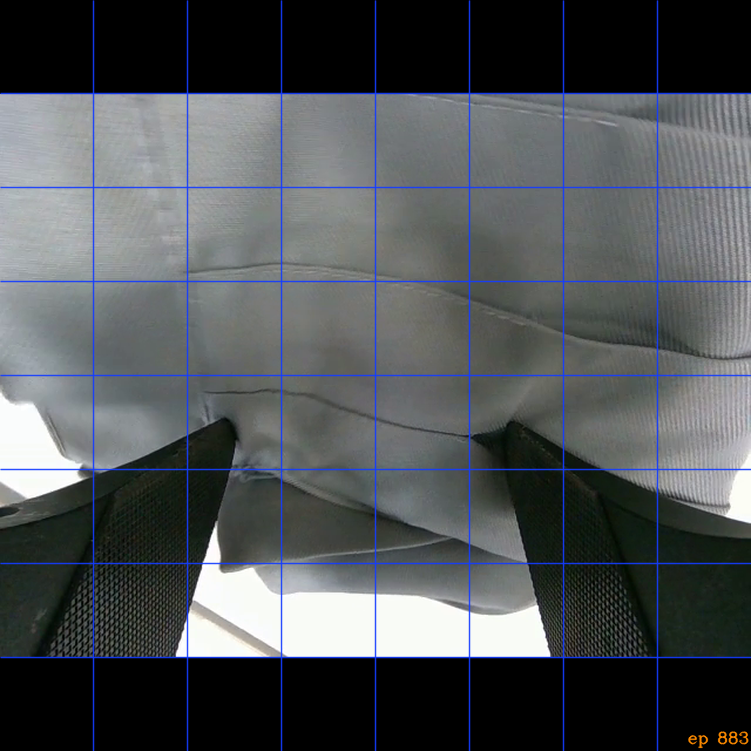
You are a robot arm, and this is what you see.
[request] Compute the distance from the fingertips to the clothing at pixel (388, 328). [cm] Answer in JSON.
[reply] {"value_cm": 4.1}
